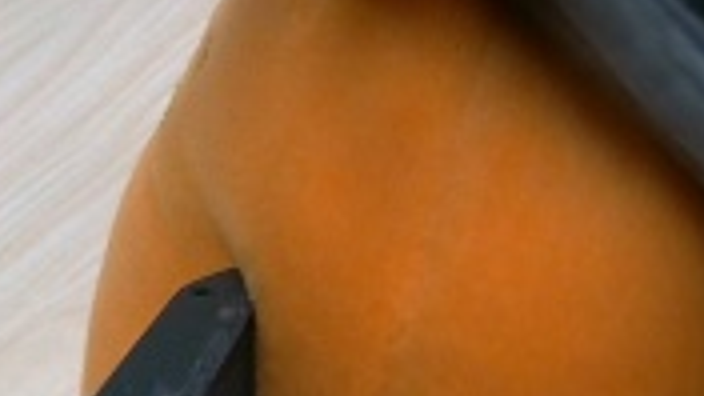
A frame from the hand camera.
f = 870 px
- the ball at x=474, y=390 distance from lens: 74 millimeters
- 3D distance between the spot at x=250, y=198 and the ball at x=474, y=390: 29 millimeters
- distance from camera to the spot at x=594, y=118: 75 millimeters
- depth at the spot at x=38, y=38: 372 millimeters
